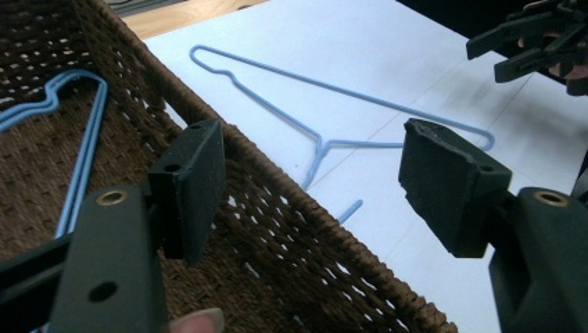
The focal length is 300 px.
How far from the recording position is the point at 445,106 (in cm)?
40.0

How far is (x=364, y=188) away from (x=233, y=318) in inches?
6.54

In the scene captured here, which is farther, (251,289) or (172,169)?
(251,289)

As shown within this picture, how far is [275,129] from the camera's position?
1.074 feet

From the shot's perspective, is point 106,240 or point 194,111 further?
point 194,111

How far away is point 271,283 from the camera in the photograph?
0.223 m

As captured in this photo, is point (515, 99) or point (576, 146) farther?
point (515, 99)

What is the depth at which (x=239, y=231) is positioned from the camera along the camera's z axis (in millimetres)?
208

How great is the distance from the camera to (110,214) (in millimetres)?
68

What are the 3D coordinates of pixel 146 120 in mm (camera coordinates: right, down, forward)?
(-120, -38, 244)

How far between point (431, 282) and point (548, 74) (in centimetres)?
46.2

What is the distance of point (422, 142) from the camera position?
0.330 ft

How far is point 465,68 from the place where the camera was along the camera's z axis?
0.466 metres

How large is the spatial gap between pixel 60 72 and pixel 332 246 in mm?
327

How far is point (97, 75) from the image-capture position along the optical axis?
31.8cm

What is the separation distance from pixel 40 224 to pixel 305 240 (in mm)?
211

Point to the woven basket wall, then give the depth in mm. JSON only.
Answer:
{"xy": [278, 208], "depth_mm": 166}

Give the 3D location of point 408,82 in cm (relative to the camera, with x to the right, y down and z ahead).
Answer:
(16.1, -11.8, 42.1)
